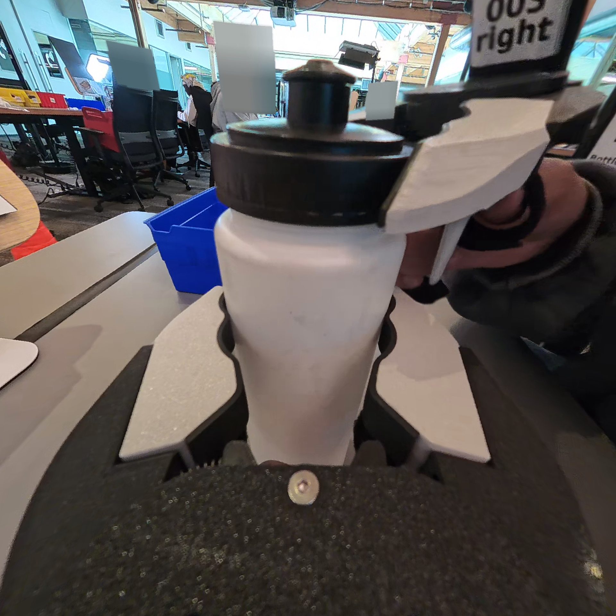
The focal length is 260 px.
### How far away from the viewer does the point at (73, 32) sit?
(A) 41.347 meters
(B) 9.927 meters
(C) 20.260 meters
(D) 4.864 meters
(D) 4.864 meters

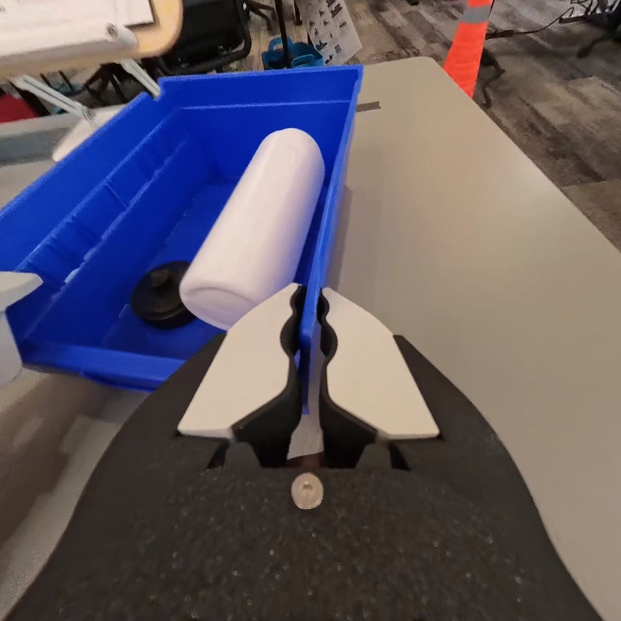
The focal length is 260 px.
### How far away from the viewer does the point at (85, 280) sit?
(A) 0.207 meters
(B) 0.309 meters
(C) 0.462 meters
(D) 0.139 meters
(A) 0.207 meters

